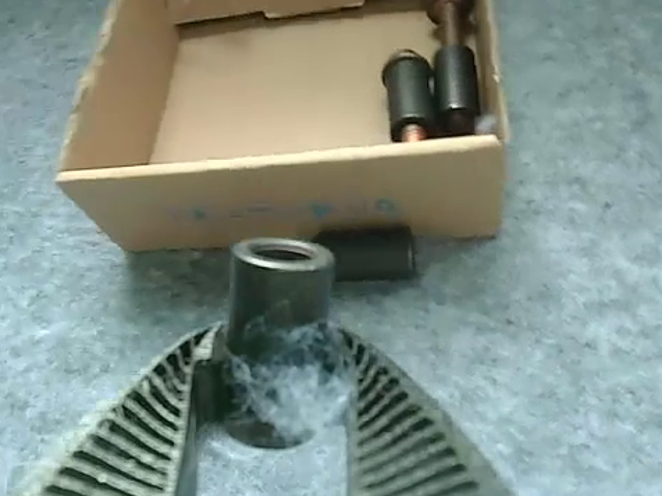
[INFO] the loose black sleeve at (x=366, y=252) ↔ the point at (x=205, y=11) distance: 16.6 centimeters
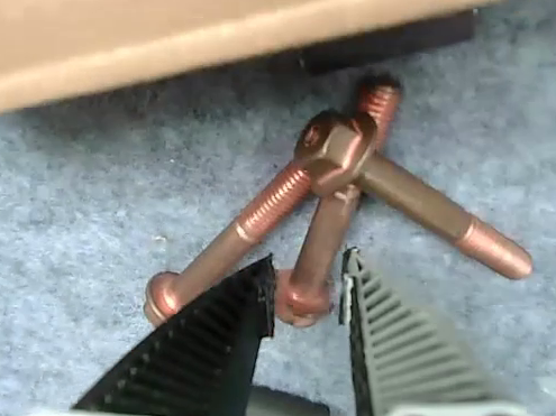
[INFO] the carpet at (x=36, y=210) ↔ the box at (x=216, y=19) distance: 11.4 centimeters
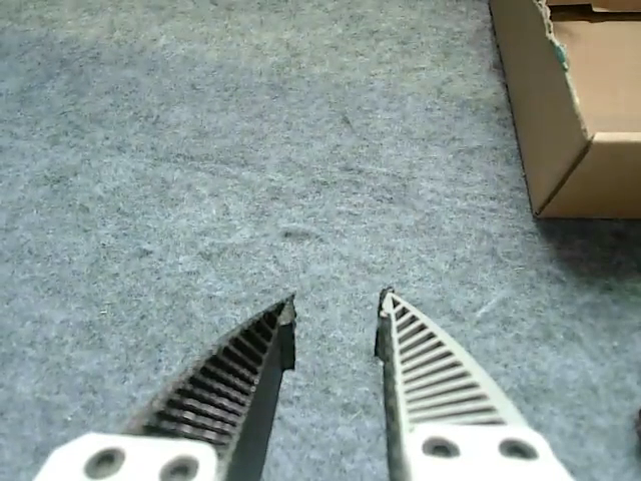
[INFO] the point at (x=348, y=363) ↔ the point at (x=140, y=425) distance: 9.9 centimeters
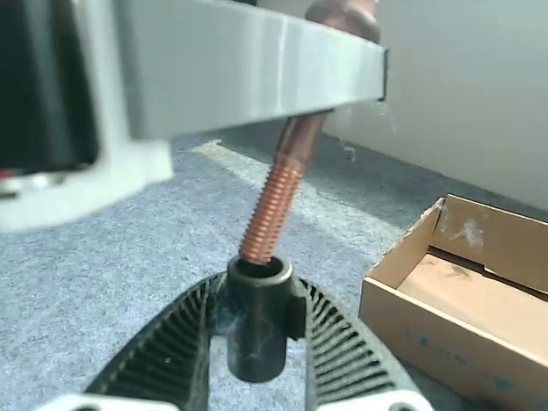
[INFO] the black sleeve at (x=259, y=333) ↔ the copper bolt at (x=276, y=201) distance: 3.7 centimeters
